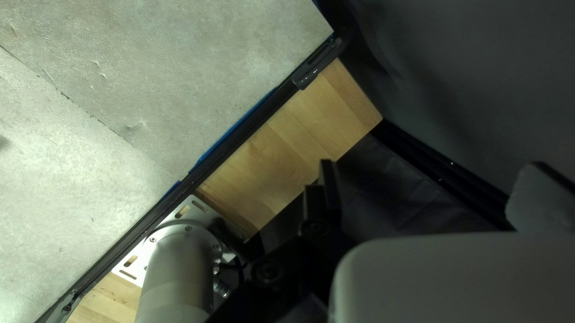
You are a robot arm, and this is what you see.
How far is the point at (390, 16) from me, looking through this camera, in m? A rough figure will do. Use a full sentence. The depth of the point at (390, 16) is 0.44 meters.
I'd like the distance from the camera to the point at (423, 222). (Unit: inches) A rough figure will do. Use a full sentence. In this image, the depth of the point at (423, 222) is roughly 22 inches.
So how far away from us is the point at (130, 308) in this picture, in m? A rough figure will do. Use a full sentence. In this image, the depth of the point at (130, 308) is roughly 0.55 meters.
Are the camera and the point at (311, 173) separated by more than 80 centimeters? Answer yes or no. No
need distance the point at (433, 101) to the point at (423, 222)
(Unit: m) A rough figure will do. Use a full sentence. The direct distance between the point at (433, 101) and the point at (423, 222) works out to 0.21 meters.
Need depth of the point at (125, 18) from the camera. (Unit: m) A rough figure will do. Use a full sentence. From where the picture was taken, the point at (125, 18) is about 0.38 meters away.
